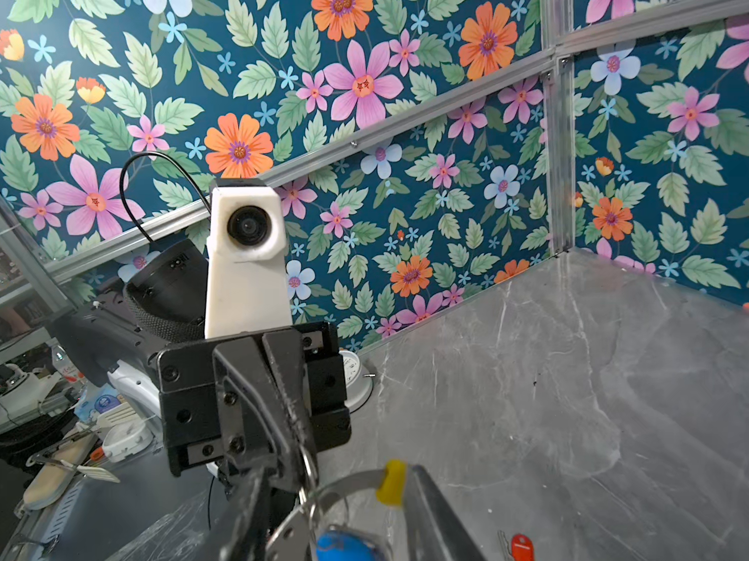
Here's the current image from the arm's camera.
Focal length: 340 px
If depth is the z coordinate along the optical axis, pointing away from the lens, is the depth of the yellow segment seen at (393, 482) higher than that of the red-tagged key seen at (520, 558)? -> no
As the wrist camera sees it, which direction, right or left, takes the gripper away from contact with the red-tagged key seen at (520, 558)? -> left
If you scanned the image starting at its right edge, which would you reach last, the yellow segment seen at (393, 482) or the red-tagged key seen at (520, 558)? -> the yellow segment
